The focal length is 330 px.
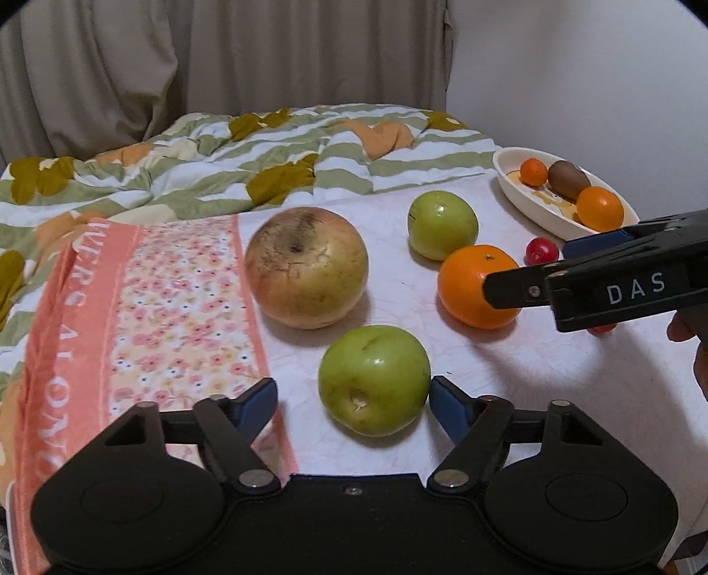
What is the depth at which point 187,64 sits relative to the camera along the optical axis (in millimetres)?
838

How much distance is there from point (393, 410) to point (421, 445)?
3.8 centimetres

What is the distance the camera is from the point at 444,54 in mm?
1050

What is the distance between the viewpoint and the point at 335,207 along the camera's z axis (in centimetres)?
29.6

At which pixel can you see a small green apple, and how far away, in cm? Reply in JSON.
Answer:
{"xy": [374, 381], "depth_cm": 13.5}

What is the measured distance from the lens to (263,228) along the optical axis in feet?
0.595

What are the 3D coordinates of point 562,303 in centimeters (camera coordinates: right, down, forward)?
(7.7, -0.2, 10.5)

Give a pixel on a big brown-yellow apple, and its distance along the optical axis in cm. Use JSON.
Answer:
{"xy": [308, 268], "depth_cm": 16.5}

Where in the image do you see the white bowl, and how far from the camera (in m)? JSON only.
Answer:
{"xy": [522, 195], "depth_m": 0.271}

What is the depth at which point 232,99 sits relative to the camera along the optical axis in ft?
3.497

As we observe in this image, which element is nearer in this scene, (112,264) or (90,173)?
(112,264)

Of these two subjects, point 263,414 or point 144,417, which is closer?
point 144,417

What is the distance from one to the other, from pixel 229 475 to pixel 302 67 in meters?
1.415

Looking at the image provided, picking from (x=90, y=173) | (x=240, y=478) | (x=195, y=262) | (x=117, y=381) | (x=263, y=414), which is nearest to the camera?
(x=240, y=478)

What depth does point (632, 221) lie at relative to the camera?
281 millimetres

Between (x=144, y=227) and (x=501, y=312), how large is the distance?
34.8cm

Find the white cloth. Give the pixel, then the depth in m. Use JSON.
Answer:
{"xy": [553, 376], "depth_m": 0.184}

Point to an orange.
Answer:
[478,285]

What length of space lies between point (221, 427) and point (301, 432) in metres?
0.083

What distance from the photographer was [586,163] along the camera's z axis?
73.9 centimetres

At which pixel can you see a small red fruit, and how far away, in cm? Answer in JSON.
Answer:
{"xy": [541, 251], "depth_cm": 23.6}

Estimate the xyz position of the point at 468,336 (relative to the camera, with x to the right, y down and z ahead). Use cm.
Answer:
(7.3, 1.7, 20.4)

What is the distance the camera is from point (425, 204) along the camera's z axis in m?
0.225
